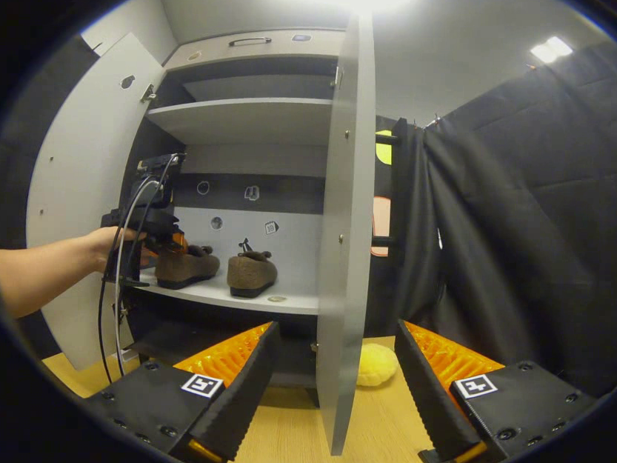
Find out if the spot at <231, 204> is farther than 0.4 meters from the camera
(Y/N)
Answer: Y
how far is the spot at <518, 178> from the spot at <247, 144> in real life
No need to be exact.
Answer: Approximately 1.01 meters.
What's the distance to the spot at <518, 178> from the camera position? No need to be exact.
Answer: Maybe 0.63 meters.
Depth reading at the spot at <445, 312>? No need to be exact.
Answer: Looks like 1.01 meters.
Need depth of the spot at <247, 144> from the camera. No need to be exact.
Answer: 0.70 meters.
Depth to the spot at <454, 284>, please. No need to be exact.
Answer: Looks like 0.98 meters.
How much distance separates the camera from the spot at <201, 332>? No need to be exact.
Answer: Somewhere near 0.59 meters.
